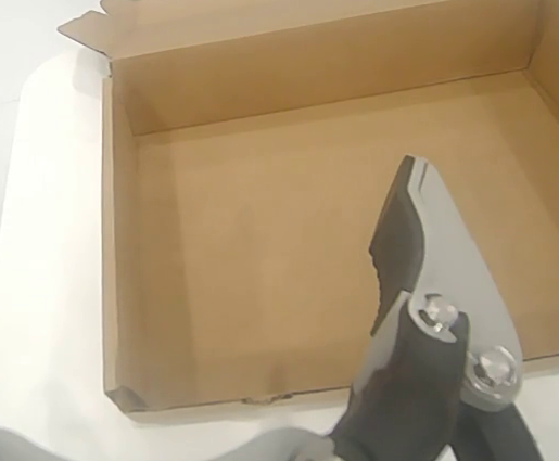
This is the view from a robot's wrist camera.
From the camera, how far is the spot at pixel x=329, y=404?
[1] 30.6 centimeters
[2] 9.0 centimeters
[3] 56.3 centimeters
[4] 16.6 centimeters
1

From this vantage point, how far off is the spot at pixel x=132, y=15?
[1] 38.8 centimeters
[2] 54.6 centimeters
2

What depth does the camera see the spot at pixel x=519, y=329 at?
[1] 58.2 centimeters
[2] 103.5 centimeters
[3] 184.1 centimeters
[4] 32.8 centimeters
4

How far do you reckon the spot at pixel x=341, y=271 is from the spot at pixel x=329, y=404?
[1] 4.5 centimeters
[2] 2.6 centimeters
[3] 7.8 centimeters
3

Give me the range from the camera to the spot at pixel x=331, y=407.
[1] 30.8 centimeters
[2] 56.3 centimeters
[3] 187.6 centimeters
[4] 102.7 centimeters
1

